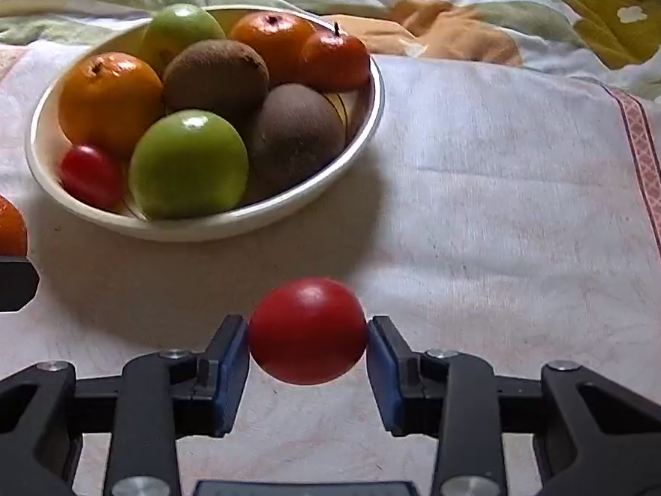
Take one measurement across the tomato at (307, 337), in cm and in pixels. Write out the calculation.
Real size ≈ 2.7 cm
Opposite edges: (307, 278), (307, 384)
Size in pixels = 384 − 278 = 106 px
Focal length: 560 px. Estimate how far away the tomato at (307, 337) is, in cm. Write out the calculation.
Depth = focal length × real size / size in pixels = 560 × 2.7 / 106 = 14.3 cm
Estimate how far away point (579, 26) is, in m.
0.735
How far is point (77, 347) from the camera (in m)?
0.231
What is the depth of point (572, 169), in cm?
29.6
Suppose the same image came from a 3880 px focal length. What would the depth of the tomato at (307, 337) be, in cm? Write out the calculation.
Depth = focal length × real size / size in pixels = 3880 × 2.7 / 106 = 98.8 cm
